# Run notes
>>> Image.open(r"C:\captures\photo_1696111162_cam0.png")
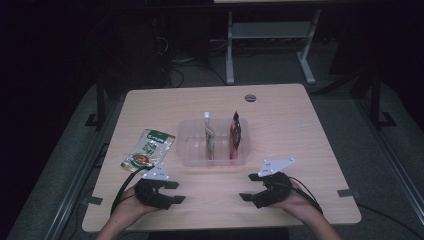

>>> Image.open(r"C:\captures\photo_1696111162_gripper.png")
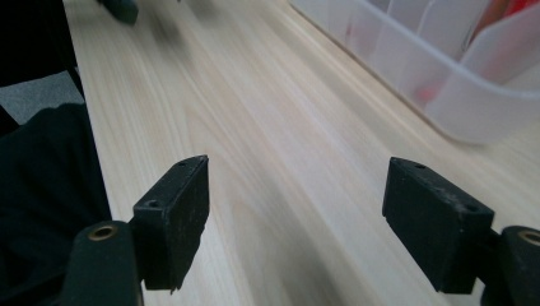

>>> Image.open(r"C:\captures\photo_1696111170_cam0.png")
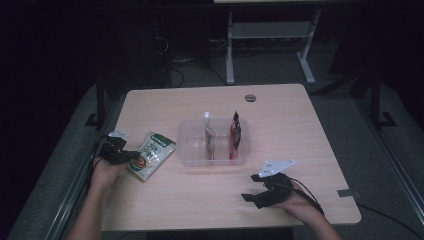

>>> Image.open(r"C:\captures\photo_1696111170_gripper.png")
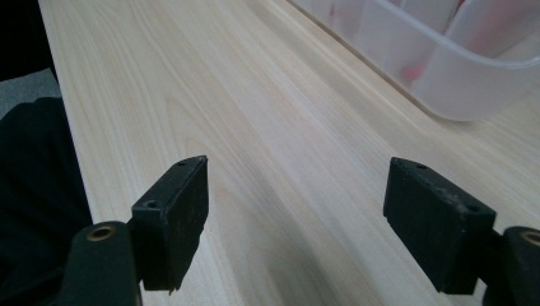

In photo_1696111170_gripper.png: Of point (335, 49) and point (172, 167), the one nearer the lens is point (172, 167).
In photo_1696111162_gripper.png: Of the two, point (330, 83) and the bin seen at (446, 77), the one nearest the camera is the bin seen at (446, 77).
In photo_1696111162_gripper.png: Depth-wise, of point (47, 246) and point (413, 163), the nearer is point (413, 163).
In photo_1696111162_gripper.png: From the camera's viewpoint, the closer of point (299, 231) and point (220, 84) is point (299, 231).
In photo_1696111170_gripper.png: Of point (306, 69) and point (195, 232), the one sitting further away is point (306, 69).
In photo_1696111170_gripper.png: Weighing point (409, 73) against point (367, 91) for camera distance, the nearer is point (409, 73).
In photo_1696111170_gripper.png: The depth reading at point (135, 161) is 17.5 cm.
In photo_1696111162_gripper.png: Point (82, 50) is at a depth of 26.8 cm.
